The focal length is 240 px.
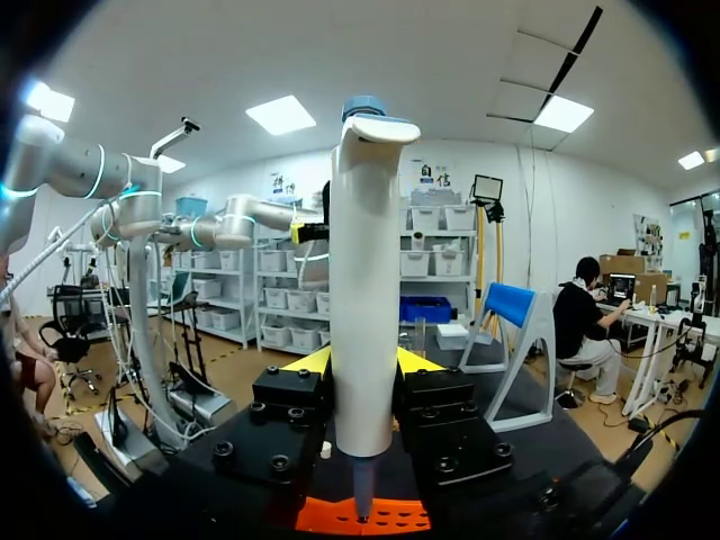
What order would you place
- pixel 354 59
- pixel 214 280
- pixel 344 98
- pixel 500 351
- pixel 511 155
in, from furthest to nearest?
1. pixel 214 280
2. pixel 511 155
3. pixel 344 98
4. pixel 354 59
5. pixel 500 351

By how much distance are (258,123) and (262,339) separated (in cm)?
259.0

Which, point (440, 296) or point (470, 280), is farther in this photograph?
point (440, 296)

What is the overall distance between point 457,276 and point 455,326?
4.319 feet

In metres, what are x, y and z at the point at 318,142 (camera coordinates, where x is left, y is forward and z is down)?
(0.605, 2.812, -1.593)

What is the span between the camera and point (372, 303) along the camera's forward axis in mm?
93

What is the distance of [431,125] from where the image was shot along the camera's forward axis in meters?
2.328

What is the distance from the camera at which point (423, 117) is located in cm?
218.5

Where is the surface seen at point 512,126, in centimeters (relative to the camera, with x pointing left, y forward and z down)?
(-170.2, 201.1, -157.4)

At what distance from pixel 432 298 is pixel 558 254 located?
5.840ft

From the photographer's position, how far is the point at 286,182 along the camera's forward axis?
304.9cm

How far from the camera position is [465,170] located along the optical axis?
2.538 metres

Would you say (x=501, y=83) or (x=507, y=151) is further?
(x=507, y=151)

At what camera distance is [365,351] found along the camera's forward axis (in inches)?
3.71

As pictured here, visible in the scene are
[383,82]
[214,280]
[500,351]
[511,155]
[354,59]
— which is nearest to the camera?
[500,351]

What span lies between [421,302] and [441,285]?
336mm

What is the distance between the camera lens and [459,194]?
2547 millimetres

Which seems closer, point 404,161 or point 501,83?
point 501,83

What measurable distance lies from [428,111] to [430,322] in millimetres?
2121

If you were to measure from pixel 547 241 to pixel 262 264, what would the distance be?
3.432 meters

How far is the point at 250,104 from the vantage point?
1825mm

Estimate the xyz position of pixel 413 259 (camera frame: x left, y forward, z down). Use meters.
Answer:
(-0.427, 2.061, -0.033)

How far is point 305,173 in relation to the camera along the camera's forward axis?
117.70 inches
